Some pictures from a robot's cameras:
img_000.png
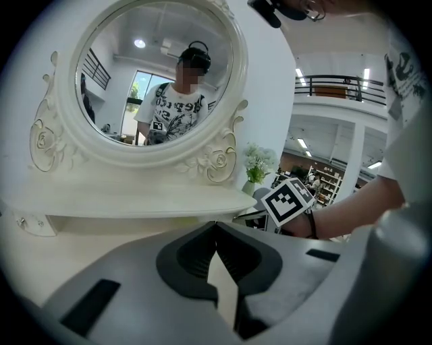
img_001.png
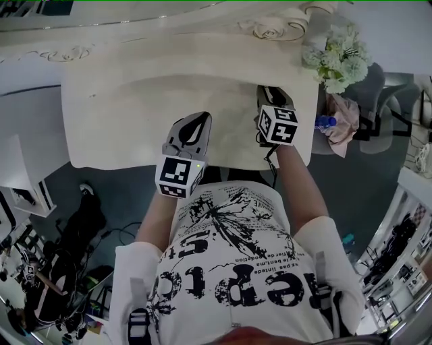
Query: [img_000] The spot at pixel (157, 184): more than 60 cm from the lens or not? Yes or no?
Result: No
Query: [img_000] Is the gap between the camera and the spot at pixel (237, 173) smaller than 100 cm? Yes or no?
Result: Yes
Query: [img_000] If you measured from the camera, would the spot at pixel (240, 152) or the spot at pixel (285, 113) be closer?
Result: The spot at pixel (240, 152)
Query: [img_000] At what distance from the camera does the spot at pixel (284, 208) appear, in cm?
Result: Around 15.9 cm
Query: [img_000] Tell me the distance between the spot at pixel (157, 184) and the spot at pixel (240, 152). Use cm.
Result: Around 33.7 cm
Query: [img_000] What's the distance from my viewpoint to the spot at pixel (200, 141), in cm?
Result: Around 26.8 cm
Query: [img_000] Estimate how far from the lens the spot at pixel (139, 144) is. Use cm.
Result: Around 20.8 cm
